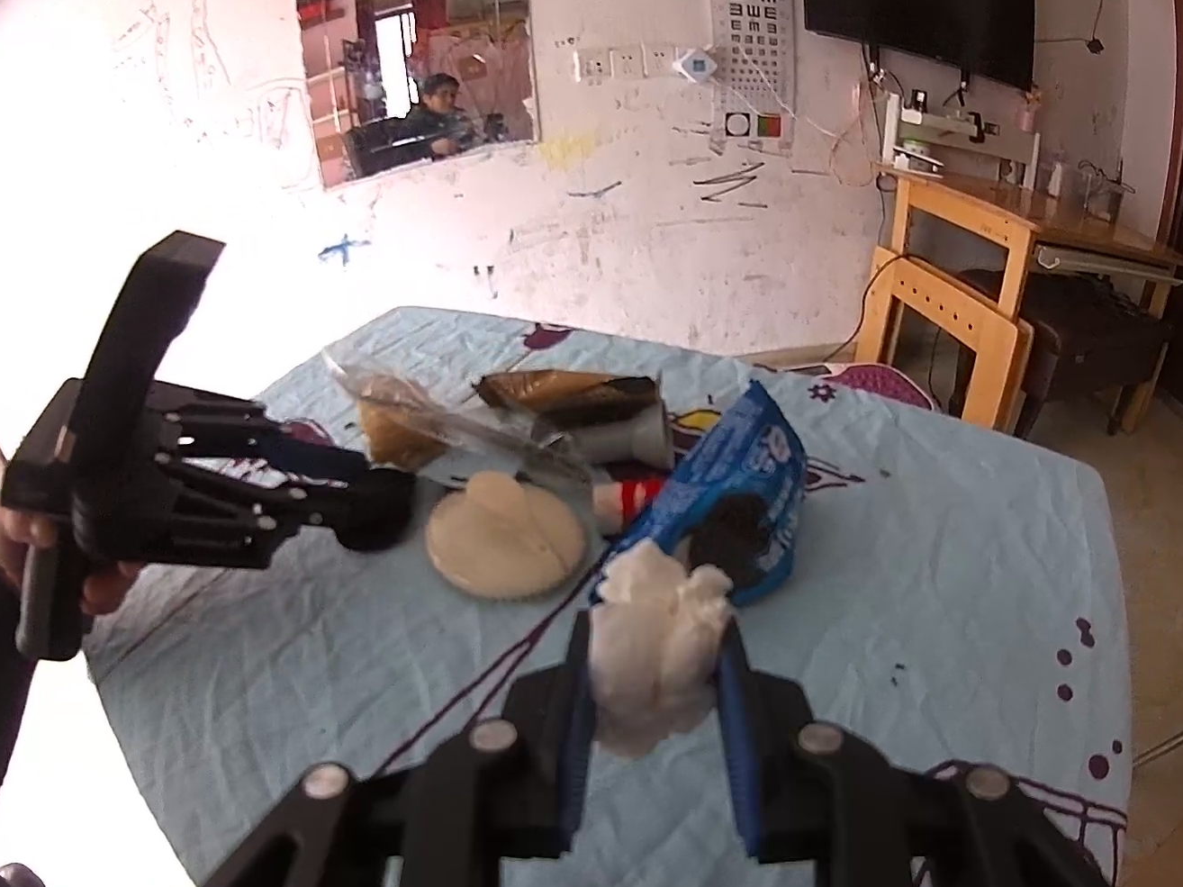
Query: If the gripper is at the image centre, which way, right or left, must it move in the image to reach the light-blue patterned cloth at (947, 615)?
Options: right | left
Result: right
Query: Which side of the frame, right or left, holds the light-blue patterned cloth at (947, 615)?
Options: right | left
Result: right
